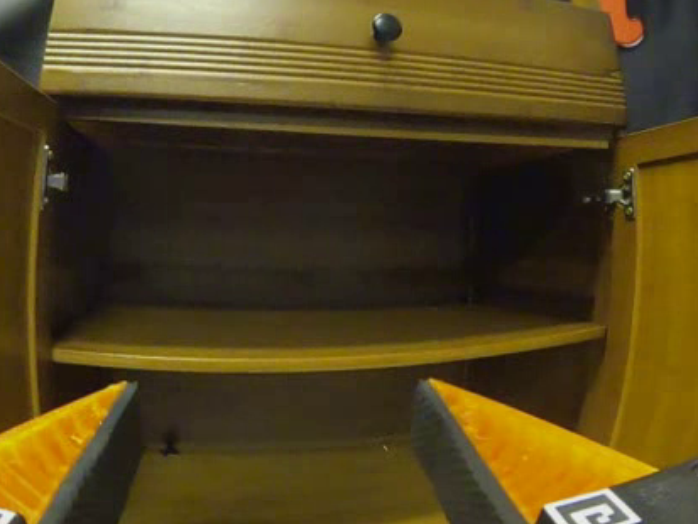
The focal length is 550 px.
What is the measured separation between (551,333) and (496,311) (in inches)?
6.58

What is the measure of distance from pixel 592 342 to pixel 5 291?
0.521 meters

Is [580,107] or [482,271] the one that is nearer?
[580,107]

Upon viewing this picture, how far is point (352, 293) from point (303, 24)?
44.4 cm

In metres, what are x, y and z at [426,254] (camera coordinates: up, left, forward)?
(0.009, -0.110, 0.759)

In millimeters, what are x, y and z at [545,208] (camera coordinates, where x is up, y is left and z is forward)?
(61, -230, 603)

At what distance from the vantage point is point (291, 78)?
1.233 ft

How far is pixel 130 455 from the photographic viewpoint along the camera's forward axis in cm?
13.8

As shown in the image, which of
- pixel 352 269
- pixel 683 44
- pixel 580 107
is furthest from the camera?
pixel 683 44

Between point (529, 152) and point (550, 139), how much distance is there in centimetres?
7.7

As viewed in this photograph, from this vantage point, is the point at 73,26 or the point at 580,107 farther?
the point at 580,107

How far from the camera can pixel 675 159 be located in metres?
0.400

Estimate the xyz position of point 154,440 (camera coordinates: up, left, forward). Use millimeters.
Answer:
(-309, 265, 718)

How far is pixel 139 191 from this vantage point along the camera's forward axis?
65.2cm

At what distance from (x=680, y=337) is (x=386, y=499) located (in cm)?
39.9

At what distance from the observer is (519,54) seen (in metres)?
0.432

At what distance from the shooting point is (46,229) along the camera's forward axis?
1.121ft

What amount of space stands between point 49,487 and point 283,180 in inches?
24.92

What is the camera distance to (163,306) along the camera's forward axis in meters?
0.624

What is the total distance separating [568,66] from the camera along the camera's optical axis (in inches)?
17.58

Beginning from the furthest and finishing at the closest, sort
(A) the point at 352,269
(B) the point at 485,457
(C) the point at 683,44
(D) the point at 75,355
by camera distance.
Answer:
(C) the point at 683,44 → (A) the point at 352,269 → (D) the point at 75,355 → (B) the point at 485,457

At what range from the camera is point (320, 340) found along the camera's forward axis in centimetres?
47.4

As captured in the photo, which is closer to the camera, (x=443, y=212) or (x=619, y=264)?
(x=619, y=264)
